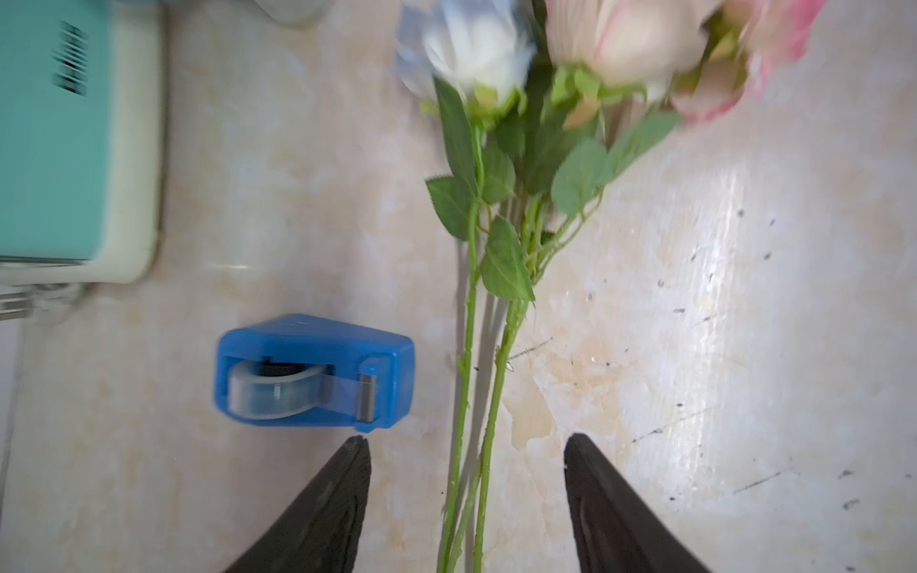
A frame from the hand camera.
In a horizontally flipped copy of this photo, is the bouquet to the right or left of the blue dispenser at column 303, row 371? left
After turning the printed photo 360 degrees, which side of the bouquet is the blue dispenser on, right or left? left
